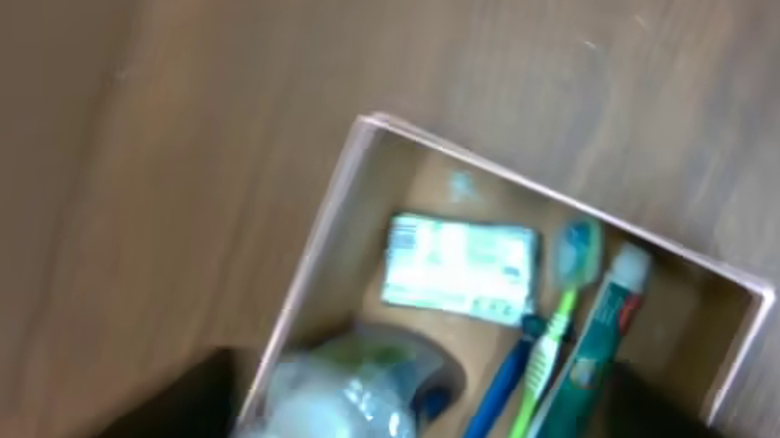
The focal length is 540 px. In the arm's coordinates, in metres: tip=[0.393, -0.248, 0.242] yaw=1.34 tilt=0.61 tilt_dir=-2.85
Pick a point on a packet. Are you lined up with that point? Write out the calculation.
Packet: pixel (456, 266)
Going straight down, the gripper lands at: (551, 264)
Error right in the picture ≈ -0.052 m
Error up in the picture ≈ -0.001 m
Picture right, in the arm's axes = (cos(yaw), sin(yaw)) = (cos(1.34), sin(1.34)) = (0.229, 0.973)
Picture up, in the arm's axes = (-sin(yaw), cos(yaw)) = (-0.973, 0.229)
Move = error right × picture right + error up × picture up = -0.052 × (0.229, 0.973) + (-0.001) × (-0.973, 0.229) = (-0.011, -0.051) m
Target = tip + move = (0.393, -0.248) + (-0.011, -0.051) = (0.382, -0.299) m
Length of the move = √((-0.011)² + (-0.051)²) = 0.052 m
Lined up (within 0.02 m)? 0.052 ≥ 0.02, so no
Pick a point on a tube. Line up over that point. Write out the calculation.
Tube: pixel (597, 358)
Going straight down, the gripper lands at: (551, 264)
Error right in the picture ≈ 0.026 m
Error up in the picture ≈ -0.050 m
Picture right, in the arm's axes = (cos(yaw), sin(yaw)) = (cos(1.34), sin(1.34)) = (0.229, 0.973)
Picture up, in the arm's axes = (-sin(yaw), cos(yaw)) = (-0.973, 0.229)
Move = error right × picture right + error up × picture up = 0.026 × (0.229, 0.973) + (-0.050) × (-0.973, 0.229) = (0.055, 0.014) m
Target = tip + move = (0.393, -0.248) + (0.055, 0.014) = (0.448, -0.234) m
Length of the move = √(0.055² + 0.014²) = 0.057 m
Lined up to begin with (within 0.02 m)? 0.057 ≥ 0.02, so no
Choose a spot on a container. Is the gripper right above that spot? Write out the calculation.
Container: pixel (319, 243)
Going straight down, the gripper lands at: (551, 264)
Error right in the picture ≈ -0.102 m
Error up in the picture ≈ 0.014 m
Picture right, in the arm's axes = (cos(yaw), sin(yaw)) = (cos(1.34), sin(1.34)) = (0.229, 0.973)
Picture up, in the arm's axes = (-sin(yaw), cos(yaw)) = (-0.973, 0.229)
Move = error right × picture right + error up × picture up = -0.102 × (0.229, 0.973) + 0.014 × (-0.973, 0.229) = (-0.037, -0.096) m
Target = tip + move = (0.393, -0.248) + (-0.037, -0.096) = (0.356, -0.344) m
Length of the move = √((-0.037)² + (-0.096)²) = 0.103 m
Lined up (within 0.02 m)? 0.103 ≥ 0.02, so no
